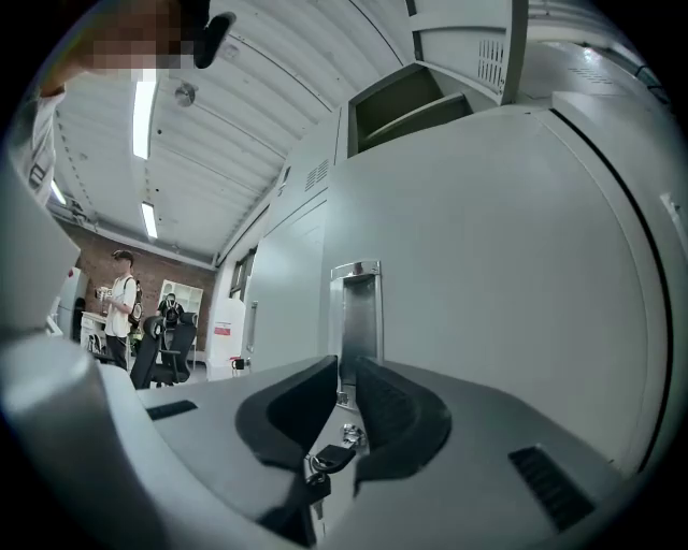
pixel <225, 187> observed depth (meters) = 1.80
pixel <310, 254> distance from viewpoint (meters) = 0.23
farther item, pixel <314, 250> vs pixel <241, 217> = pixel <241, 217>
pixel <314, 250> / pixel <239, 256> distance (meters) = 3.81
pixel <330, 150> observed depth (meters) = 0.30
